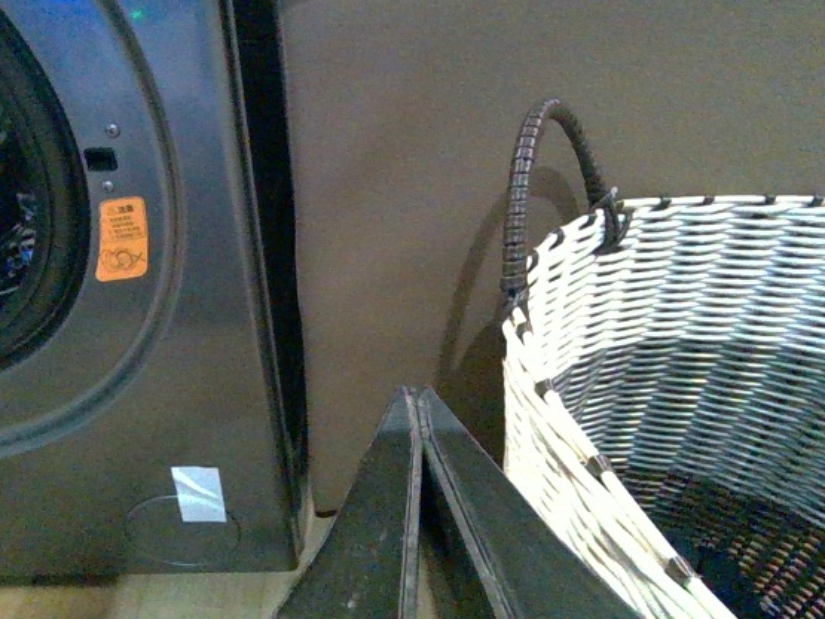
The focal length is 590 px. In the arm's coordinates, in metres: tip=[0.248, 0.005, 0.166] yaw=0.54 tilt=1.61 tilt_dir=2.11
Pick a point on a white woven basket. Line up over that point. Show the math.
White woven basket: at (665, 328)
Spot straight below the gripper: (396, 402)
Offset right in the image ~ 0.226 m
Offset up in the image ~ 0.299 m
Image right, in the arm's axes = (cos(yaw), sin(yaw)) = (cos(0.54), sin(0.54)) = (0.858, 0.514)
Image up, in the arm's axes = (-sin(yaw), cos(yaw)) = (-0.514, 0.858)
Move = offset right * image right + offset up * image up = 0.226 * (0.858, 0.514) + 0.299 * (-0.514, 0.858) = (0.040, 0.373) m
Goal = tip + move = (0.248, 0.005) + (0.040, 0.373) = (0.288, 0.378) m
Length of the move = sqrt(0.040**2 + 0.373**2) = 0.375 m
Lined up before the move (within 0.02 m)? 0.375 >= 0.02, so no
